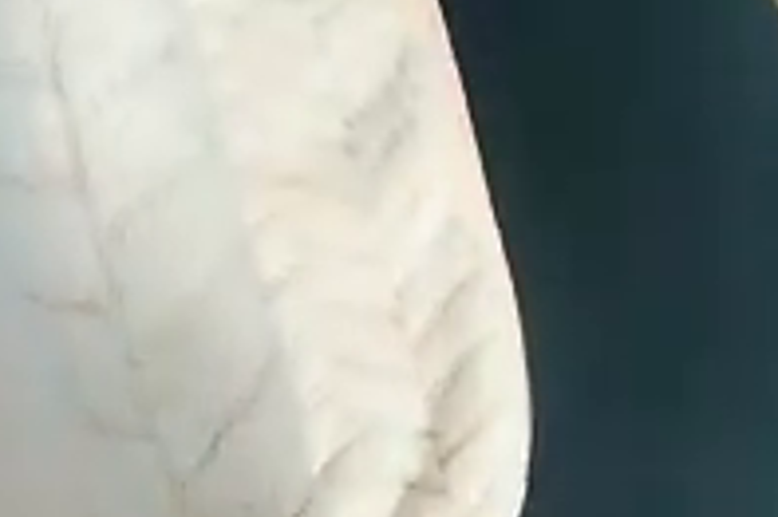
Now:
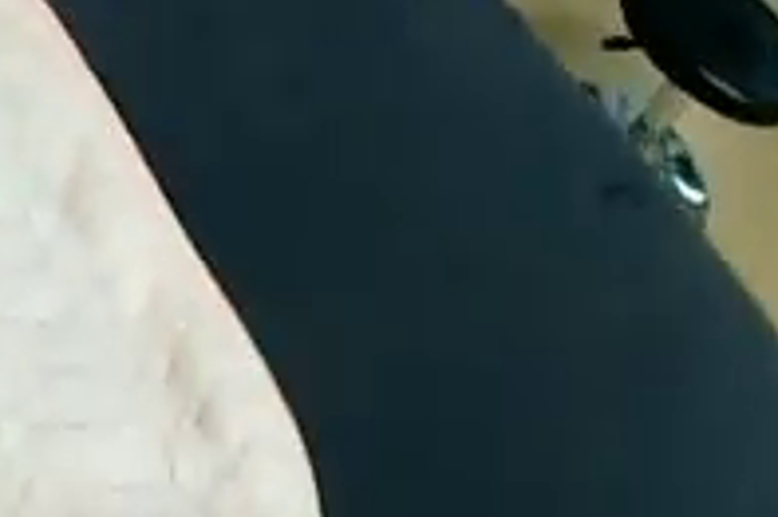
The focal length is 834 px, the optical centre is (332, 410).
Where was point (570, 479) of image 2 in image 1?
[717, 502]
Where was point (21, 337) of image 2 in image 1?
[317, 235]
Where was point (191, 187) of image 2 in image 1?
[490, 120]
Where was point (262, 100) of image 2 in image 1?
[567, 51]
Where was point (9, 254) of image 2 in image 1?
[314, 137]
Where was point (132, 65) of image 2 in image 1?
out of view
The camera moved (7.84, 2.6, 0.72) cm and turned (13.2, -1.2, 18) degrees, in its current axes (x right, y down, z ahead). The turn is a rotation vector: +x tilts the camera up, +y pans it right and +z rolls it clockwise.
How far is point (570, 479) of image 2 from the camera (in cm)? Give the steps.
In image 1: (717, 502)
Lens distortion: too large to triangulate
Estimated depth ≈ 24.5 cm
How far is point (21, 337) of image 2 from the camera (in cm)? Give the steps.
In image 1: (317, 235)
Lens distortion: too large to triangulate
Estimated depth ≈ 21.4 cm
